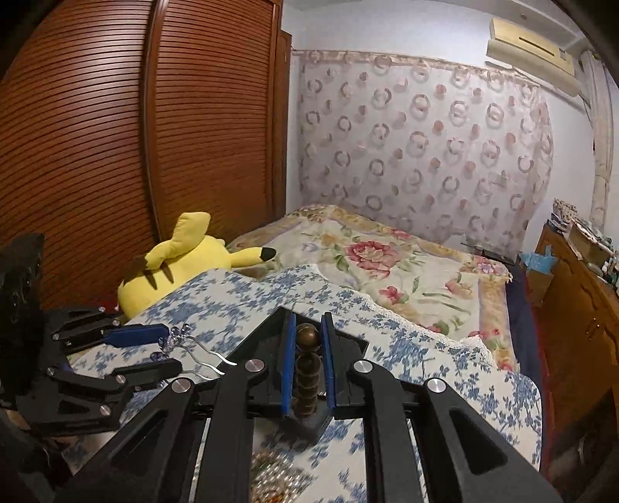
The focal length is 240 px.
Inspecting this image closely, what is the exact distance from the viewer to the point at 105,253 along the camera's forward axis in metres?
0.627

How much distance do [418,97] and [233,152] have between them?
1.512 meters

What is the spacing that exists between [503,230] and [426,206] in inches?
28.52

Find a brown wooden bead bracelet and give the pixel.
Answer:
(308, 368)

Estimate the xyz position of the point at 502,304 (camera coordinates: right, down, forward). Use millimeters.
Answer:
(861, 192, 783)

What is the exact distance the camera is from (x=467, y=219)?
1.645 m

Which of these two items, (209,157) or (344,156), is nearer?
(209,157)

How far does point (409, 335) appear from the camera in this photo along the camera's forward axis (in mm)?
654

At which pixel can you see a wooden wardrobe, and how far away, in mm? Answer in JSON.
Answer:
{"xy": [116, 155], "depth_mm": 555}

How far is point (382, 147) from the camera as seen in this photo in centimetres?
176.5

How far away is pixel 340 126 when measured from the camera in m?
1.842

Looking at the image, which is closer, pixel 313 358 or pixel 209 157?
pixel 313 358

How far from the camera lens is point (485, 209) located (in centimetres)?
151.5

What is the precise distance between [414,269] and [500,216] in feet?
4.012

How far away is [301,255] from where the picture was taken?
1.040 metres

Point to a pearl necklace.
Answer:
[275,476]

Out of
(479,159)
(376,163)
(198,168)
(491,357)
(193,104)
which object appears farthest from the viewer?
(376,163)

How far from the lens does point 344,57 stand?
4.900 feet

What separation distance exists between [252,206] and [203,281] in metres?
0.881

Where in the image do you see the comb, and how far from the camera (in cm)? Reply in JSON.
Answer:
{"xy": [174, 337], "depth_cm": 16.7}

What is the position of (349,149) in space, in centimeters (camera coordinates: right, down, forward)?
(36.4, -97.7, 190.5)
